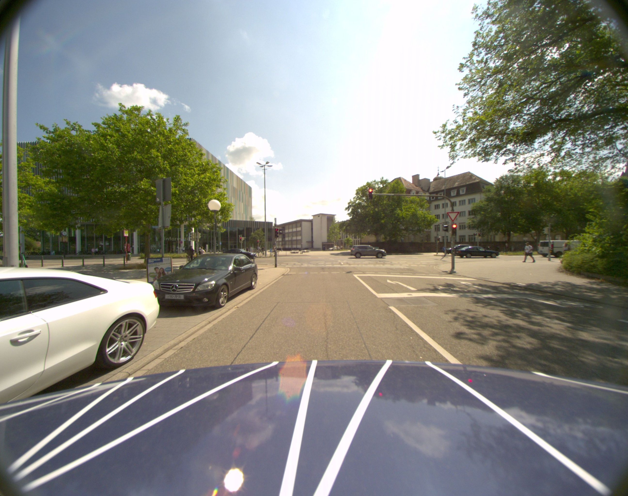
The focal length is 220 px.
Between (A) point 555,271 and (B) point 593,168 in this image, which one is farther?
(A) point 555,271

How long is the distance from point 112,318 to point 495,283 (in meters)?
12.8

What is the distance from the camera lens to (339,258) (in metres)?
27.5

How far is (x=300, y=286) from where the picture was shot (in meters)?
9.77

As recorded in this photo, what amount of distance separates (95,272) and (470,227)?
64872 mm

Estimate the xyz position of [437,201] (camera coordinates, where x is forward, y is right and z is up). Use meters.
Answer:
(66.12, 36.65, 14.57)

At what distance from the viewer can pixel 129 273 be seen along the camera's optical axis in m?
14.4

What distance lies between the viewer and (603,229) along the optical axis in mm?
8994

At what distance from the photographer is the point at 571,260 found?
11215 mm

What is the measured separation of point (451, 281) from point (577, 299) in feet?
12.9

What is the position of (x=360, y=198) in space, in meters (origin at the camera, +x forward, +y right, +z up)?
(52.66, 10.82, 12.30)

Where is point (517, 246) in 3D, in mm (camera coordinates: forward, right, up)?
(48723, 44768, 944)

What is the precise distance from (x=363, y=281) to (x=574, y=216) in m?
59.1

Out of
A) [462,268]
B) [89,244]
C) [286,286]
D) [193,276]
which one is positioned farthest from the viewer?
[89,244]

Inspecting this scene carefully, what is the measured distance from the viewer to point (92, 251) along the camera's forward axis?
55.0 metres

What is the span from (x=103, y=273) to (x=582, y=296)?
76.6 ft

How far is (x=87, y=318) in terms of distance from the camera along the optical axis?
2589 mm

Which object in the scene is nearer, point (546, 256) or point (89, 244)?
point (546, 256)

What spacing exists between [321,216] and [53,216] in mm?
67158

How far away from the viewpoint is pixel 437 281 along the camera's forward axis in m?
10.3

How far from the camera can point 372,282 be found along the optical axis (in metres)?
10.1

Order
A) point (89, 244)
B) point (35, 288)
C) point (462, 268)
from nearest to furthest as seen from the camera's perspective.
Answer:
point (35, 288) < point (462, 268) < point (89, 244)

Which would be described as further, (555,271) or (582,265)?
(555,271)
